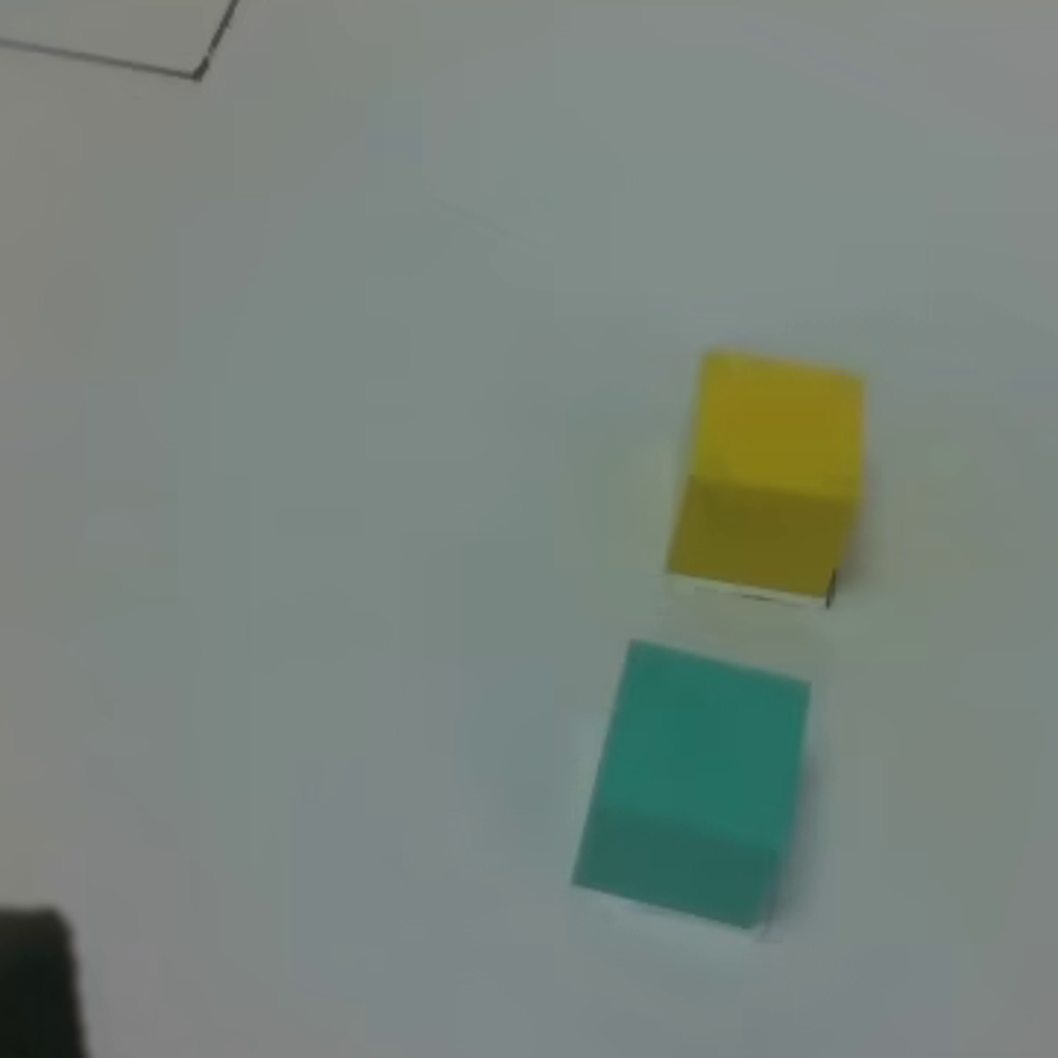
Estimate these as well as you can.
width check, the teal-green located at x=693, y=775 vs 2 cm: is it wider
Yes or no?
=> Yes
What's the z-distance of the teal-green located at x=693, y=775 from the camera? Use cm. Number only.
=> 35.7
